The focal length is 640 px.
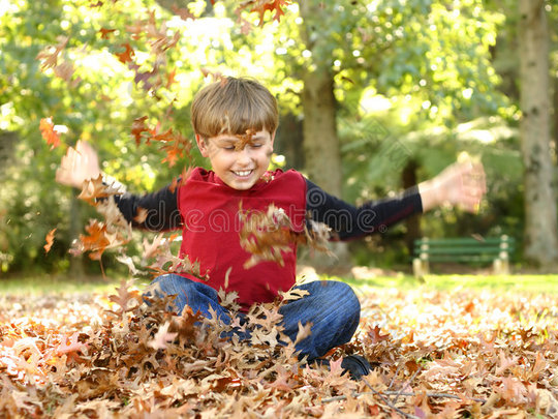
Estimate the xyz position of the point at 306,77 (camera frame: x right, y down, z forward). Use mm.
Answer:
(443, -2145, 10433)

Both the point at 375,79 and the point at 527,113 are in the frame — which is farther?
the point at 527,113

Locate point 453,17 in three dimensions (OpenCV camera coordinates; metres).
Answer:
(2.67, -2.95, 9.93)

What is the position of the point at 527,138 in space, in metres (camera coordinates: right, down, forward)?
(4.76, -1.37, 12.43)

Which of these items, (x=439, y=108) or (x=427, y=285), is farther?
(x=439, y=108)

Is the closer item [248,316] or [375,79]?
[248,316]

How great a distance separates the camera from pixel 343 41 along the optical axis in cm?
955

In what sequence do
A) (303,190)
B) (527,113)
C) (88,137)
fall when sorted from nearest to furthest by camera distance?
(303,190), (88,137), (527,113)

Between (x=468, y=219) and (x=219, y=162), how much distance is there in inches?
606

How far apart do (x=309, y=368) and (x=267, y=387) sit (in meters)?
0.30

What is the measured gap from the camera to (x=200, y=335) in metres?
2.62

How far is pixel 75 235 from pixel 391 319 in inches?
376

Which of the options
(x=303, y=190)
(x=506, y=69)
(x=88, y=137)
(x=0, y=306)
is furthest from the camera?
(x=506, y=69)

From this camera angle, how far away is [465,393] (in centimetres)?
233

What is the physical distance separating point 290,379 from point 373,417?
0.48 metres

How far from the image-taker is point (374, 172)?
46.3 ft

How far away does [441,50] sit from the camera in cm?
993

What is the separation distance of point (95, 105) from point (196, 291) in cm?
873

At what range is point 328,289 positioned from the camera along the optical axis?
9.40 ft

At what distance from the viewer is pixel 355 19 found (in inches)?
344

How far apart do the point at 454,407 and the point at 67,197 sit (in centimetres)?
1190

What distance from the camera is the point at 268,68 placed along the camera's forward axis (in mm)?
9296

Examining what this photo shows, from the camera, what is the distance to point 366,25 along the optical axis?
30.2 ft
